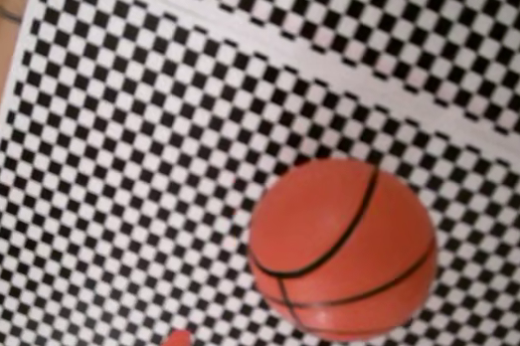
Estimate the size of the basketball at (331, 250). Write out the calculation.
Actual size ≈ 5.5 cm
Endpoints: (249, 250), (435, 250)
Size in pixels = 435 − 249 = 186 px
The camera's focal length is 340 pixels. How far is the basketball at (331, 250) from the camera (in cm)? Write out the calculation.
Depth = focal length × actual size / size in pixels = 340 × 5.5 / 186 = 10.1 cm
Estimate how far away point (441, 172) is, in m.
0.144
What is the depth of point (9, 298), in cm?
17.2
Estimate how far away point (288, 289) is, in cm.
10.1
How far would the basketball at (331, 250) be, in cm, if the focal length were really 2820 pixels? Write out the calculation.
Depth = focal length × actual size / size in pixels = 2820 × 5.5 / 186 = 83.4 cm
